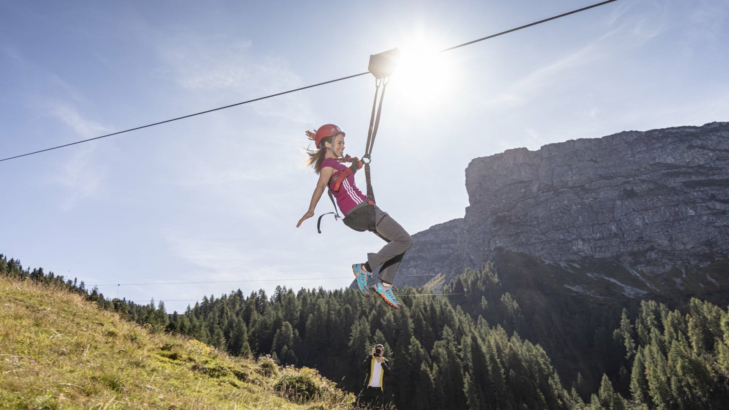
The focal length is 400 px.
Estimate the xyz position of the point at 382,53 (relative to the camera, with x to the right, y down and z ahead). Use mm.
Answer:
(264, -2218, 5918)

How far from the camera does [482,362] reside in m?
74.2

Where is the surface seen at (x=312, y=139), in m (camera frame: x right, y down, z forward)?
(-0.80, -1.01, 6.27)

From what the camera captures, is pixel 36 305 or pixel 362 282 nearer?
pixel 362 282

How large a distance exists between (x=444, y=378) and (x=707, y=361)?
158ft

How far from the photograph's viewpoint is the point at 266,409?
794 centimetres

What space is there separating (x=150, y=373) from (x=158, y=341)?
5009 millimetres

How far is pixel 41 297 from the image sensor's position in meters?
12.1

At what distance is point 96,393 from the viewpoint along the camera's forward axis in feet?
18.3

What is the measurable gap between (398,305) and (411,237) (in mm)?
1087

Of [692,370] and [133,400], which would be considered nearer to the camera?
[133,400]

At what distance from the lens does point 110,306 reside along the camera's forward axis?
1742 cm

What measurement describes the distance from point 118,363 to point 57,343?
1307 millimetres

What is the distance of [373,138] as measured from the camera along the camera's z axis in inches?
223

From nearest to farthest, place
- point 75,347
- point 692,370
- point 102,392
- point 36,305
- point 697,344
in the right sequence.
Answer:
1. point 102,392
2. point 75,347
3. point 36,305
4. point 692,370
5. point 697,344

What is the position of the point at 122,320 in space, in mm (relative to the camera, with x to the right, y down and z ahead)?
(-8020, 3837, 13391)

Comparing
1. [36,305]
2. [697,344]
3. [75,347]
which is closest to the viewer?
[75,347]

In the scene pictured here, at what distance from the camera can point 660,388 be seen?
67438mm

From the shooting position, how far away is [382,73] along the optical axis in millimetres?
5906

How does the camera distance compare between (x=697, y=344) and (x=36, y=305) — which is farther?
(x=697, y=344)

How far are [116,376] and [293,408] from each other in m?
4.30

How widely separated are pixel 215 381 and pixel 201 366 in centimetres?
135

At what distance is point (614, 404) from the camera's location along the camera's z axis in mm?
73000
